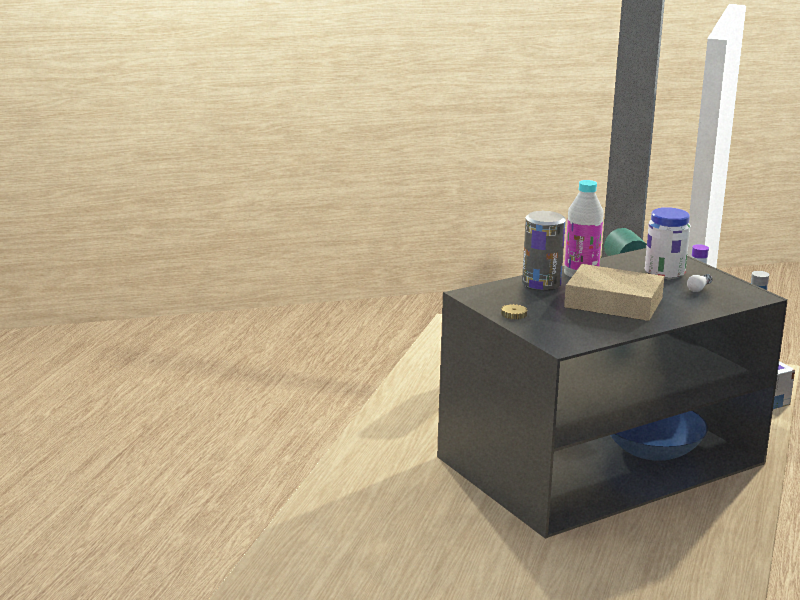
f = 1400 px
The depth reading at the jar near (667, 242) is 2.36 m.
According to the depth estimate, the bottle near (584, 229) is 2.35 m from the camera.
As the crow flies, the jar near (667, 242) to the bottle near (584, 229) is 0.14 m.
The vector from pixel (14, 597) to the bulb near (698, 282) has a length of 1.80 m.
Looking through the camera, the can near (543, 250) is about 2.30 m away.
